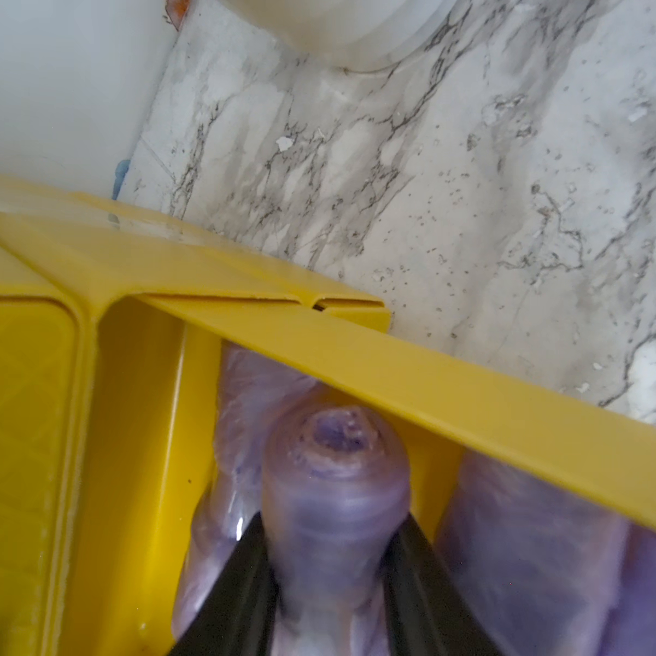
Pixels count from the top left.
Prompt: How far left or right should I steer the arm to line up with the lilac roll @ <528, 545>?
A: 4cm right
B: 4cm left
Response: A

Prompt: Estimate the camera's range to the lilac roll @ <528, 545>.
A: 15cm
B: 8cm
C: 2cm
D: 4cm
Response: B

